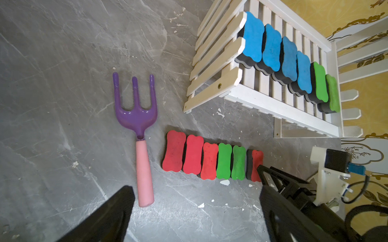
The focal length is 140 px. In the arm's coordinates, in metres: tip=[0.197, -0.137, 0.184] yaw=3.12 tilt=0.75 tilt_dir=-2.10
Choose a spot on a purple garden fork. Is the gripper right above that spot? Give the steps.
Purple garden fork: pixel (136, 117)
Where the gripper would land: (155, 161)
Gap right in the image: about -0.040 m
Gap up in the image: about 0.077 m
Image right, in the arm's axes = (cos(yaw), sin(yaw)) = (cos(3.12), sin(3.12)) = (-1.000, 0.022)
Image up, in the arm's axes = (-sin(yaw), cos(yaw)) = (-0.022, -1.000)
Move = gap right * image right + gap up * image up = -0.040 * (-1.000, 0.022) + 0.077 * (-0.022, -1.000) = (0.038, -0.078) m
New position = tip + move = (0.197, -0.137) + (0.038, -0.078) = (0.235, -0.215) m
Distance to move = sqrt(0.038^2 + (-0.078)^2) = 0.087 m
Lined up (within 0.02 m)? 0.087 >= 0.02, so no
